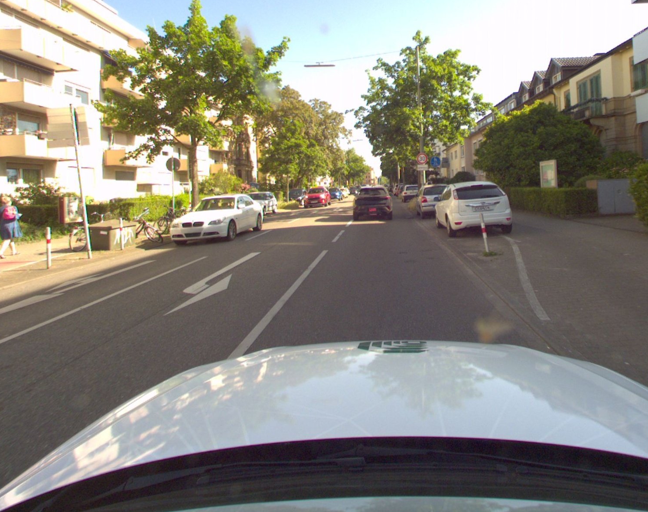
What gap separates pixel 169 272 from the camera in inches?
357

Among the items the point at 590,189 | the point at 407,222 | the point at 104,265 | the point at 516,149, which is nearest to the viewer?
the point at 104,265

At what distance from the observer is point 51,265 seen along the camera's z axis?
11.0 metres

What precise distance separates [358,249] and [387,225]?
5.82 metres

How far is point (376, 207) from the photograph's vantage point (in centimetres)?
1780

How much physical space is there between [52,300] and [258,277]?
10.3 ft

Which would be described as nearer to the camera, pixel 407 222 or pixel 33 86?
pixel 407 222

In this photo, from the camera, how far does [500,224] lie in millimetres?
11123

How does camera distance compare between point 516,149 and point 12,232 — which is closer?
point 12,232

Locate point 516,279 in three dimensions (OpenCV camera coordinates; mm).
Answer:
(2928, 374, 6152)

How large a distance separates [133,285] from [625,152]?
63.3 ft

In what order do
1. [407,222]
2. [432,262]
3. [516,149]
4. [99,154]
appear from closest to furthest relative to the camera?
1. [432,262]
2. [407,222]
3. [516,149]
4. [99,154]

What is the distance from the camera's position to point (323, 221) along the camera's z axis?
18.5 m

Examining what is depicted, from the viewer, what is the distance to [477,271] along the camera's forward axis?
6.87 m

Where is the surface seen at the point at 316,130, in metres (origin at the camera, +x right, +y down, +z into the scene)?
(-0.78, -16.20, 54.10)

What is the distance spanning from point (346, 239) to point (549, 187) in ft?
27.9

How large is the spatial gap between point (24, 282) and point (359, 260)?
6.62m

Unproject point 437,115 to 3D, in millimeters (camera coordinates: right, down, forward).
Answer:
(6581, -7944, 22723)

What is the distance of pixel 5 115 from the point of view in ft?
77.9

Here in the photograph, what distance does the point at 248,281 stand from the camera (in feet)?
24.4

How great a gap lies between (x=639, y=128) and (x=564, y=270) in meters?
18.7

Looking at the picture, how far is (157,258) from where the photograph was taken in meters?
11.4

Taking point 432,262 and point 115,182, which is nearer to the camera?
point 432,262
